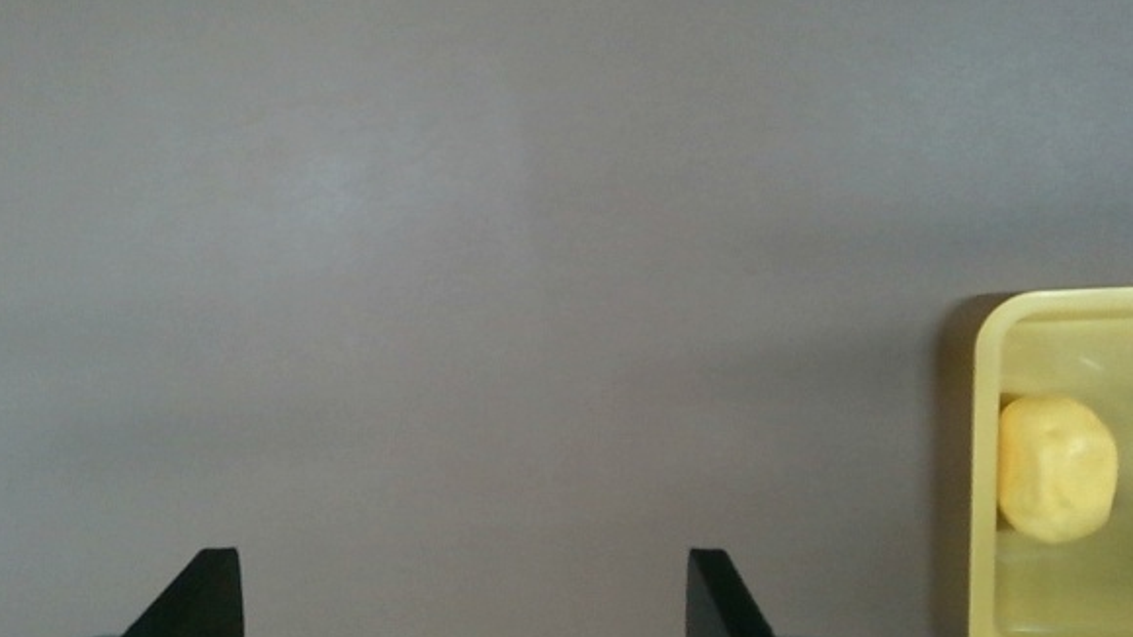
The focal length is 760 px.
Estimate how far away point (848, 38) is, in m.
0.483
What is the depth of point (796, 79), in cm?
49.1
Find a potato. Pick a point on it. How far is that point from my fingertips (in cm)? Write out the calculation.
Where the fingertips would meet: pixel (466, 599), depth: about 16.4 cm
Potato: pixel (1059, 466), depth: about 45.7 cm
Ahead = object depth - fingertip depth = 45.7 - 16.4 = 29.3 cm
Right of the fingertips: about 34.3 cm
Down from the fingertips: about 3.1 cm
Distance = sqrt(ahead^2 + right^2 + down^2) = sqrt(29.3^2 + 34.3^2 + 3.1^2) = 45.2 cm
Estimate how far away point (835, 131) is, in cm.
49.1
